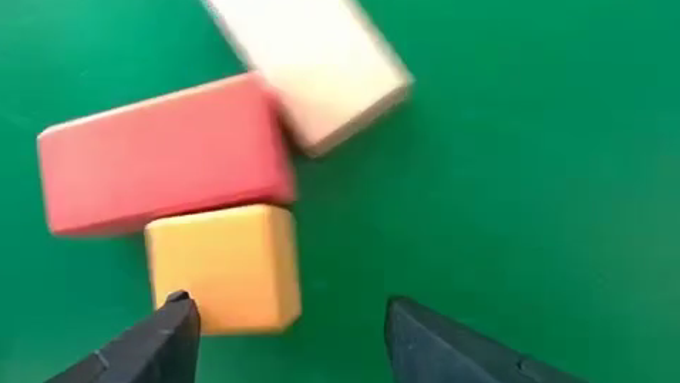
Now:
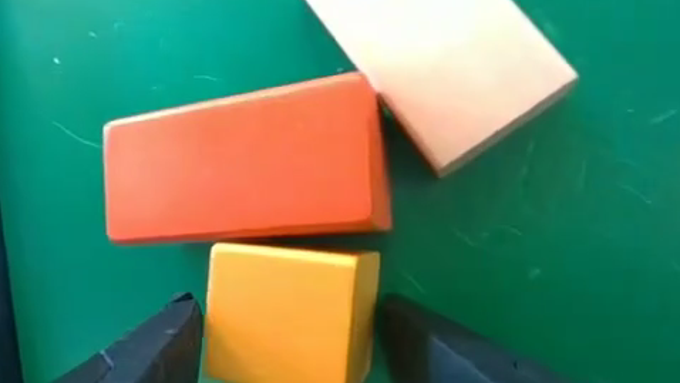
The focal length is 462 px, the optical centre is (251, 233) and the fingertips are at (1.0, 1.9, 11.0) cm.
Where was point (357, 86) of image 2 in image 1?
[253, 81]
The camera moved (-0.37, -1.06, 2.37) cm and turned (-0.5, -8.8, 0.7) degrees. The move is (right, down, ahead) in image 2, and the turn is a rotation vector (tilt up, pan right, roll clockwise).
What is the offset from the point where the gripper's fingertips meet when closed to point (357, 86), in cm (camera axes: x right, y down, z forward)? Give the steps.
Match in image 1: (253, 81)
Lens distortion: small
Corrected for the turn = (253, 81) rotated by (0.5, 8.8, -0.7) degrees = (323, 74)
Shift in x = 323 − 357 = -34 px
Pixels from centre = 323 − 251 = 72 px
Depth = (focal length × move right − pixels from centre × move ahead) / shift = (462 × (-0.37) − 72 × 2.37) / (-34) = (-170.94 − 170.64) / (-34) = -341.58 / (-34) = 10.0 cm
Right of the camera = (x − centre x) × depth / focal length = (357 − 251) × 10.0 / 462 = 2.3 cm
Down from the camera = (y − centre y) × depth / focal length = (86 − 233) × 10.0 / 462 = -3.2 cm
Offset = (right, down, depth) − fingertips = (2.3, -3.2, 10.0) − (1.0, 1.9, 11.0) = (1.3, -5.1, -1.0) cm
Would the fingertips close on that exact spot? no
